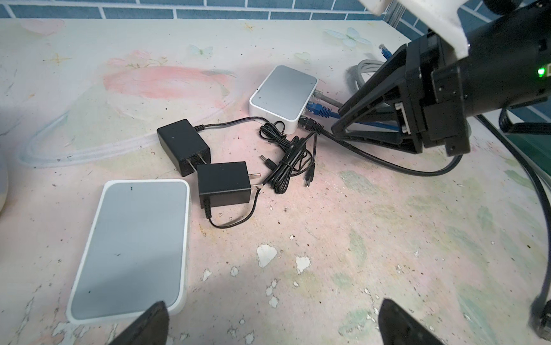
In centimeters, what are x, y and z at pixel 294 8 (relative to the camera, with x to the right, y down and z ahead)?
(4.6, -38.1, 56.0)

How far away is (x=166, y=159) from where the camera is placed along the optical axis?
0.237 meters

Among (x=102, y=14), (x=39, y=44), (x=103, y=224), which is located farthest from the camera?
(x=102, y=14)

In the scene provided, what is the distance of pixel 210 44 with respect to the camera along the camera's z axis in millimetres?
402

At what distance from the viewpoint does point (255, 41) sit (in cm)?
44.1

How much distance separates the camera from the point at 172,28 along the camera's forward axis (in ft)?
1.338

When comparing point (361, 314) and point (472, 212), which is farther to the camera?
point (472, 212)

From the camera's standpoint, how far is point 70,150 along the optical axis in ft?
0.728

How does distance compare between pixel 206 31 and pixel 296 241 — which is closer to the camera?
pixel 296 241

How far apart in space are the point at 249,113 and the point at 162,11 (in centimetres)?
32.2

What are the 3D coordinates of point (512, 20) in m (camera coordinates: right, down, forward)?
(0.152, -0.091, 0.147)

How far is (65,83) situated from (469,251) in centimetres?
53.1

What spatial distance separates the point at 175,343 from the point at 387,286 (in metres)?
0.189

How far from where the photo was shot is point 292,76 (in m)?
0.333

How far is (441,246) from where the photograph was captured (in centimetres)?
24.1

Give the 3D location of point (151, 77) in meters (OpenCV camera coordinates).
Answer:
(-0.181, -0.128, 0.316)

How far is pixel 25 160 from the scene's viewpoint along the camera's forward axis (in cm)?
20.6

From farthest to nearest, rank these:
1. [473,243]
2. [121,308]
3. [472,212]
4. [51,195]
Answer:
1. [472,212]
2. [473,243]
3. [51,195]
4. [121,308]

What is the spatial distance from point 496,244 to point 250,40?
491 millimetres

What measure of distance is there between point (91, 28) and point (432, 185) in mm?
573

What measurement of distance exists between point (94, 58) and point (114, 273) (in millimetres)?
317

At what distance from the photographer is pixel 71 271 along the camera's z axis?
0.160 m

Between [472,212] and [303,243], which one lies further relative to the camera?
[472,212]
